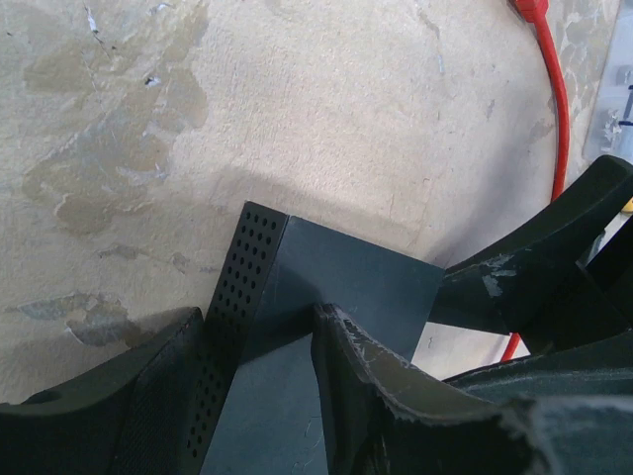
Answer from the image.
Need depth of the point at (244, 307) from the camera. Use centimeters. 13.6 centimeters, roughly.
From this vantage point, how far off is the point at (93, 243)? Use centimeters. 11.7 centimeters or so.
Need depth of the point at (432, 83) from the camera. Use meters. The point at (432, 83) sits about 0.198 meters away.
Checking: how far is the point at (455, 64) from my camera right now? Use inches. The camera is 8.1 inches from the point at (455, 64).
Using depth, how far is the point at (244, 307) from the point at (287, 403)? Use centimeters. Approximately 4.4 centimeters.
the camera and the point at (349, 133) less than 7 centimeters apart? Nope.
